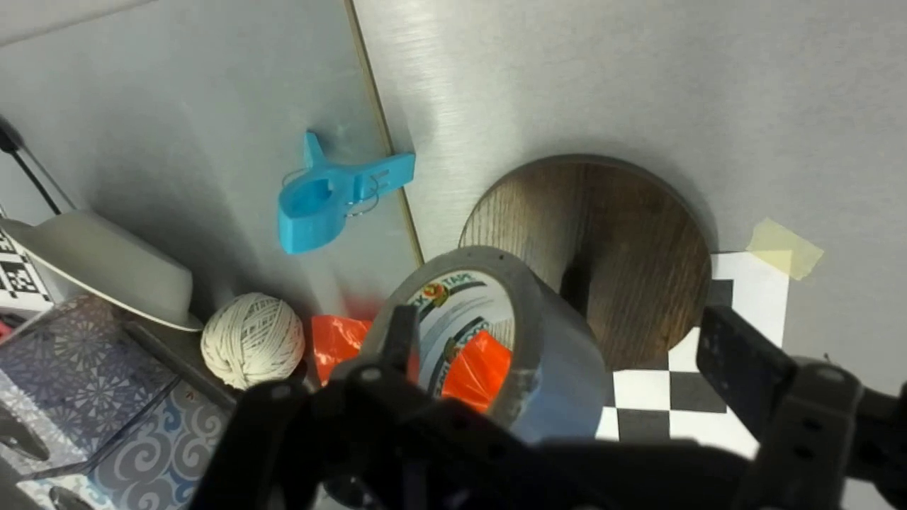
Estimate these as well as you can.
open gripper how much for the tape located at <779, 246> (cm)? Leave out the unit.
2.3
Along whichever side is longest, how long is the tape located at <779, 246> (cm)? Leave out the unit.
4.4
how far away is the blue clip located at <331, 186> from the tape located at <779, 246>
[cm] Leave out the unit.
27.5
